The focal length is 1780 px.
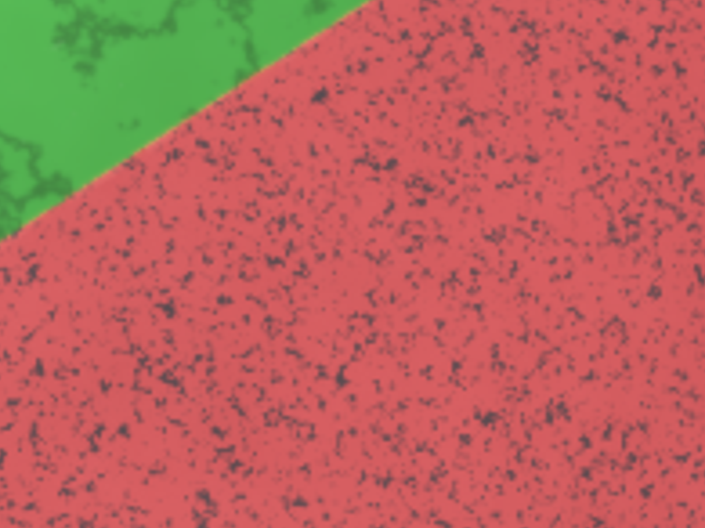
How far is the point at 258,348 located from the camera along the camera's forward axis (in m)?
0.440

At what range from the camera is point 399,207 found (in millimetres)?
450

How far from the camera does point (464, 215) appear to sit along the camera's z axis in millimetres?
452

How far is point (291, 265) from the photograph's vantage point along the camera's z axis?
44.4 centimetres
